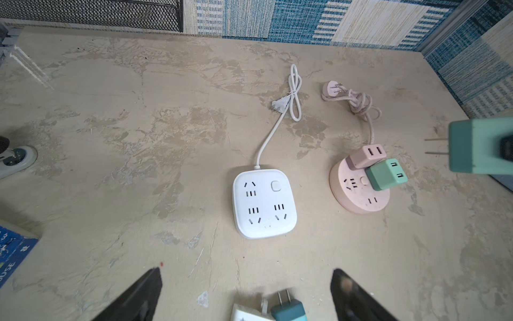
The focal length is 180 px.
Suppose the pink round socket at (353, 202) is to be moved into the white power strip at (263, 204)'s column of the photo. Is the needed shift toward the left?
yes
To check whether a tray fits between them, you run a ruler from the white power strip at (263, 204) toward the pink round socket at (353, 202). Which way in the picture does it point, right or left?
right
